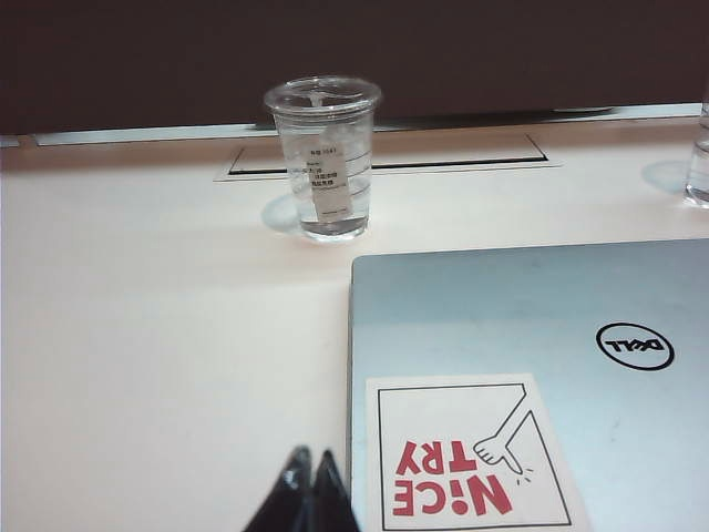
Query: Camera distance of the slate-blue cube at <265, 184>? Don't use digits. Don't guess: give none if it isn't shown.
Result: none
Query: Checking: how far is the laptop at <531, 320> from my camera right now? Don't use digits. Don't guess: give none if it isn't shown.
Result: Thirty-one centimetres.
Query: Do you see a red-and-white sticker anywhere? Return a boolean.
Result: True
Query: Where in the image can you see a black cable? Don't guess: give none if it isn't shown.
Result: none
